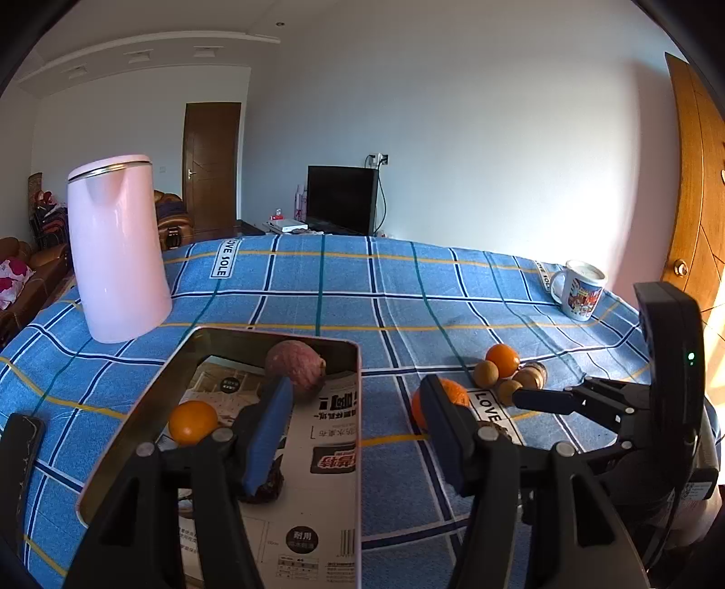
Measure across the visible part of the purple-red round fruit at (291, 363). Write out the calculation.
True span ≈ 4.7 cm
Edge pixels: (271, 348), (321, 386)
Apparent span = sqrt((321 - 271)^2 + (386 - 348)^2) = 63 px
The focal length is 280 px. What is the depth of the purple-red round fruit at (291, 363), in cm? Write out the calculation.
Depth = focal length * true span / apparent span = 280 * 4.7 / 63 = 20.9 cm
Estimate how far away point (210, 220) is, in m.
3.756
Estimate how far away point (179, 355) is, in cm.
19.1
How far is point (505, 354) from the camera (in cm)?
25.8
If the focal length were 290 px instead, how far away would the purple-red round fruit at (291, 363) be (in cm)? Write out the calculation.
Depth = focal length * true span / apparent span = 290 * 4.7 / 63 = 21.6 cm
